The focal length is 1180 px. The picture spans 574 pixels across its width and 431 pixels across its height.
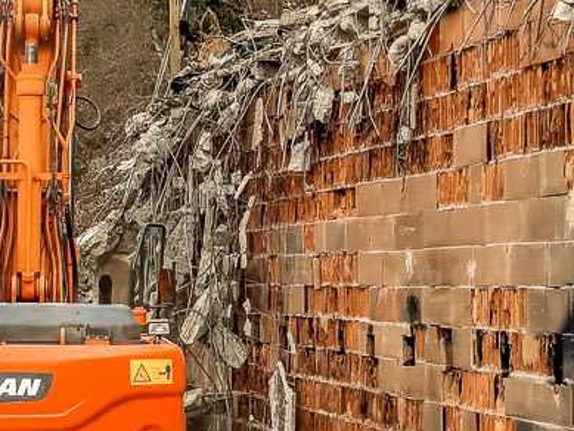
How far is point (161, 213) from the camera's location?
945 cm

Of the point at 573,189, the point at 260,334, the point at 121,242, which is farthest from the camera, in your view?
the point at 121,242

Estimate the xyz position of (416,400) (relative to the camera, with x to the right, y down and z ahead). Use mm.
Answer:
(602, 872, 5742)

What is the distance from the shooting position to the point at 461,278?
5378 millimetres

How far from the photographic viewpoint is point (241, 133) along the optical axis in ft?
26.7

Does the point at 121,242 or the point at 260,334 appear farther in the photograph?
the point at 121,242

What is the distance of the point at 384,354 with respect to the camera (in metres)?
6.09

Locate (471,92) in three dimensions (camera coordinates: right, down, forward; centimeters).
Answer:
(80, -54, 533)

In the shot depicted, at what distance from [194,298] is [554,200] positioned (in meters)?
4.59

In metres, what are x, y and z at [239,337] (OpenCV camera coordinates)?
(-0.33, 0.84, 8.26)

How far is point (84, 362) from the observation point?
5.30m

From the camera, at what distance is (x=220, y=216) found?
8.51 meters

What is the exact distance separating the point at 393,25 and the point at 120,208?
15.7 ft

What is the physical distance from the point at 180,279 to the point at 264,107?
200 cm

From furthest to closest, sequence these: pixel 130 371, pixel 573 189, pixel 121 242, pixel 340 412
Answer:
pixel 121 242 > pixel 340 412 > pixel 130 371 > pixel 573 189

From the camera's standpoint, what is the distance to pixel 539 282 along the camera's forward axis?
477 cm

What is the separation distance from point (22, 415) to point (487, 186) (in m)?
2.26

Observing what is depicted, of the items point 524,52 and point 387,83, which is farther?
point 387,83

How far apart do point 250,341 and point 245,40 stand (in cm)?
204

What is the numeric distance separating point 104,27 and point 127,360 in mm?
16775

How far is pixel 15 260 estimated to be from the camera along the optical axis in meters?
7.28

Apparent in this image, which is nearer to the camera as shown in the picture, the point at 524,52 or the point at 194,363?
the point at 524,52

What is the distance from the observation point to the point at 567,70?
463cm
